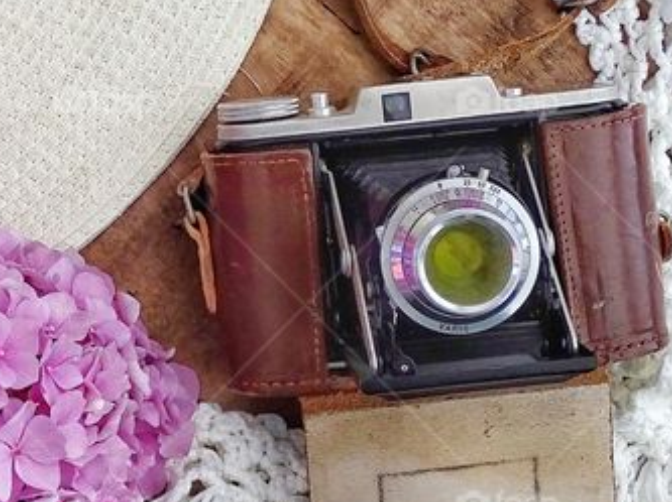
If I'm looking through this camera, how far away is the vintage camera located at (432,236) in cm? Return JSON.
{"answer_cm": 56.0}
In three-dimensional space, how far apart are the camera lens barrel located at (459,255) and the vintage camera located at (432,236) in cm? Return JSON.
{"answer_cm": 1.1}
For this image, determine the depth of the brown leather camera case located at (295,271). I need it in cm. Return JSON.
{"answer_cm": 56.7}
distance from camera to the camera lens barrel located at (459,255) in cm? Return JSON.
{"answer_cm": 56.4}
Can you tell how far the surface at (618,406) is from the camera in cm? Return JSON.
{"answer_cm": 61.1}
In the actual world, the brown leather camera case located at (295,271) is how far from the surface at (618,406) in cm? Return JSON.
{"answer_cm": 12.8}
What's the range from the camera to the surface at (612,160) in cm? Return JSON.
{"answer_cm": 56.7}
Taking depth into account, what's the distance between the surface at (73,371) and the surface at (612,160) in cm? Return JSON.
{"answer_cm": 17.7}
